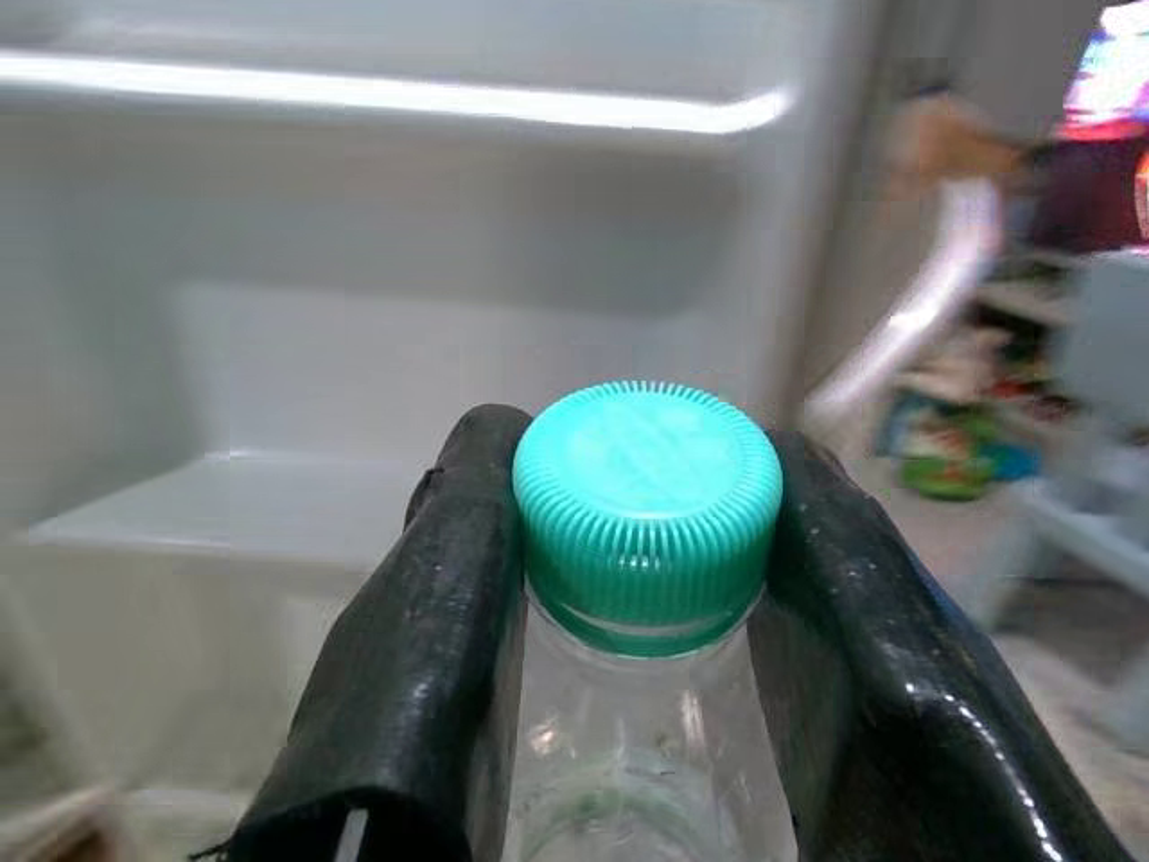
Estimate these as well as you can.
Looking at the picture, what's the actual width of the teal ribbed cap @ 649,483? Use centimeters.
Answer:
approximately 2.7 cm
